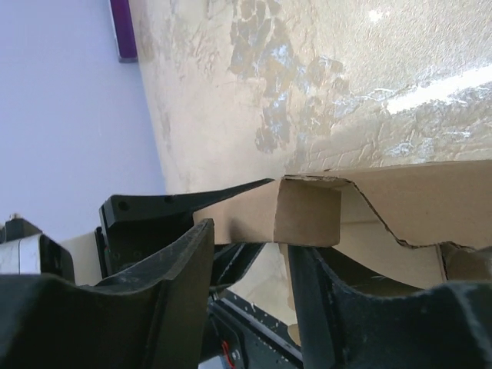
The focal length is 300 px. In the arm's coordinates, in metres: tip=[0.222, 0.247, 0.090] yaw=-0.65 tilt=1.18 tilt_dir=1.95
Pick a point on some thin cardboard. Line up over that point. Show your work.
Thin cardboard: at (395, 219)
Where the gripper would land: (361, 199)
Error right in the picture: about 0.070 m
Error up in the picture: about 0.035 m (as if seen from straight overhead; perspective puts the point's pixel below the landing spot)
Picture right, in the arm's axes = (cos(yaw), sin(yaw)) = (cos(-0.65), sin(-0.65)) = (0.796, -0.605)
Picture up, in the arm's axes = (-sin(yaw), cos(yaw)) = (0.605, 0.796)
Move = error right * picture right + error up * picture up = 0.070 * (0.796, -0.605) + 0.035 * (0.605, 0.796) = (0.077, -0.014) m
Goal = tip + move = (0.222, 0.247) + (0.077, -0.014) = (0.299, 0.233) m
Distance to move = sqrt(0.077^2 + (-0.014)^2) = 0.078 m
Lined up to begin with (within 0.02 m)? 0.078 >= 0.02, so no
